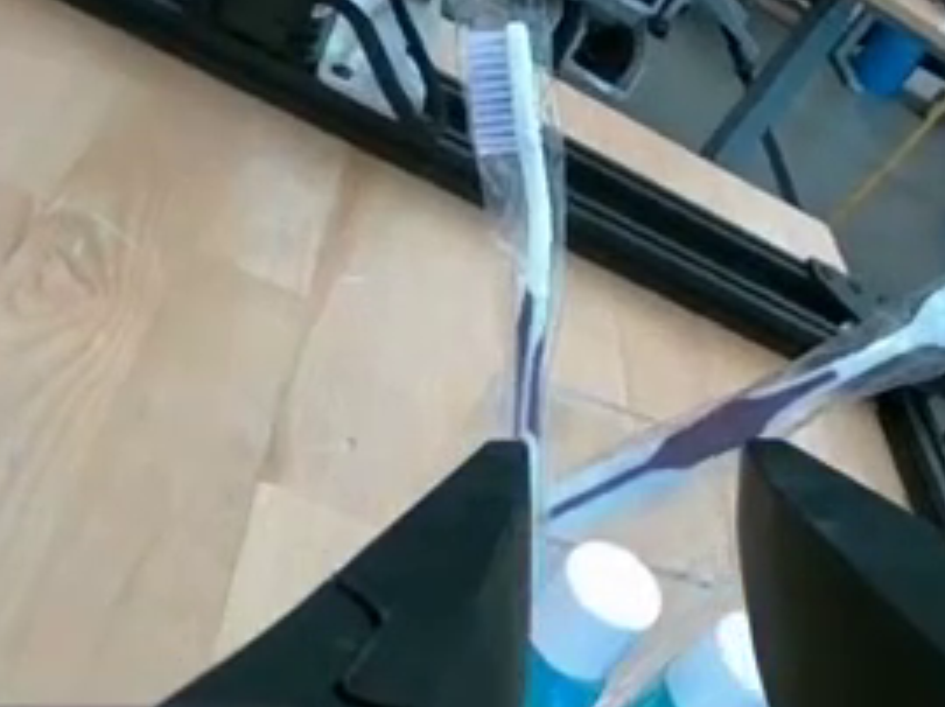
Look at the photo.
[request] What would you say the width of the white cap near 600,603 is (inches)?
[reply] My estimate is 1.1 in.
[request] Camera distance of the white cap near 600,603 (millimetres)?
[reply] 232 mm, roughly.
